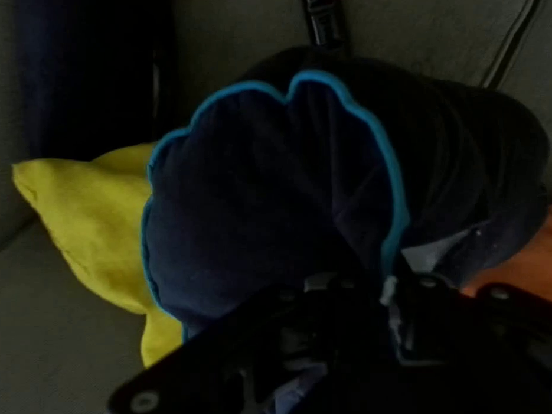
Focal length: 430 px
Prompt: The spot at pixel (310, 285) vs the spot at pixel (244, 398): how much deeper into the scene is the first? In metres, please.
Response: The spot at pixel (310, 285) is 0.028 m farther back.

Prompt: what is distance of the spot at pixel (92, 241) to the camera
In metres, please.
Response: It's 0.490 m away.

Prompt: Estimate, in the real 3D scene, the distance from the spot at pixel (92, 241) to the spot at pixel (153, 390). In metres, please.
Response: Looks like 0.443 m.

